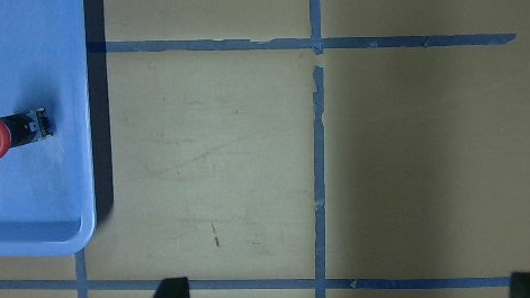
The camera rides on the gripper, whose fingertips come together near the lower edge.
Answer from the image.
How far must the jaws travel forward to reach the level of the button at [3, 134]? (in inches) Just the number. 10.8
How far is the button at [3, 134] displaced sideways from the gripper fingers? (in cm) left by 26.5
